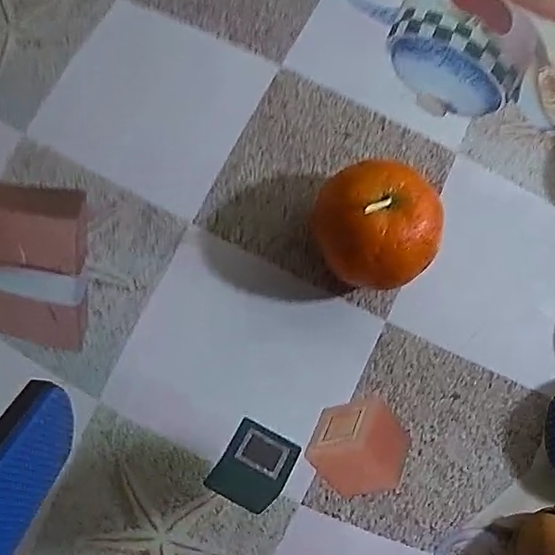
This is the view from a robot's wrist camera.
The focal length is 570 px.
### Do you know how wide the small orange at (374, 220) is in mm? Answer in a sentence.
I'd estimate 36mm.

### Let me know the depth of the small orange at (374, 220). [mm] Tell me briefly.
147mm or so.

